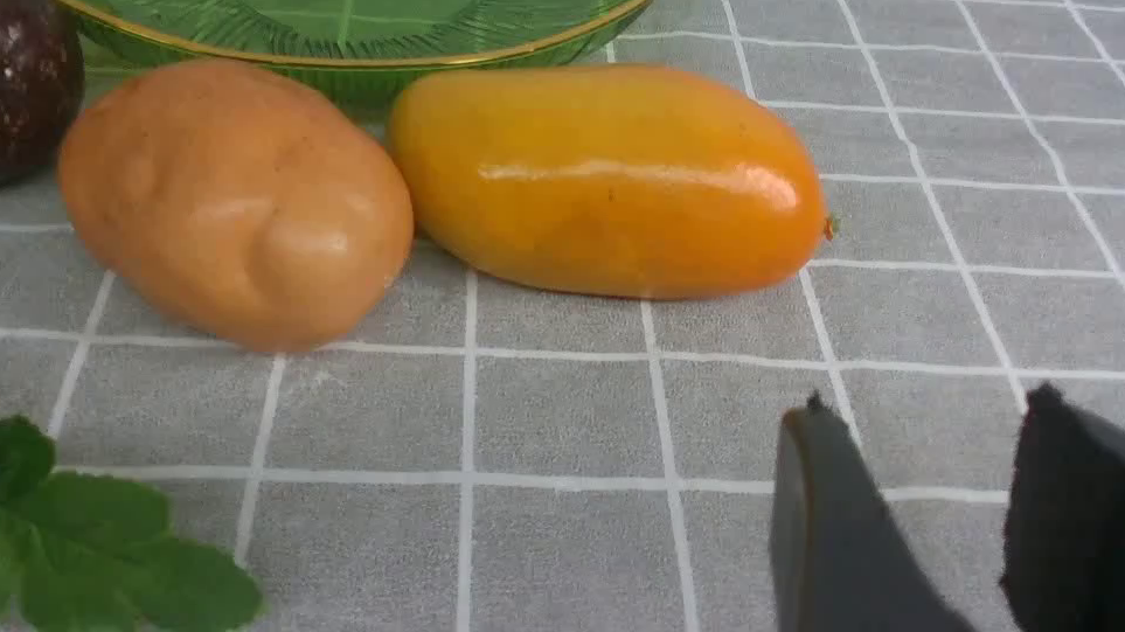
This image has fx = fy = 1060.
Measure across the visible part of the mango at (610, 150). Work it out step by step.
True size ≈ 6.4 cm
Edges: (604, 294), (614, 65)
Size in pixels = √((614 − 604)² + (294 − 65)²) = 229 px
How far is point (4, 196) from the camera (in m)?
0.311
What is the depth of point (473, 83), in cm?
28.9
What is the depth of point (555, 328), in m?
0.287
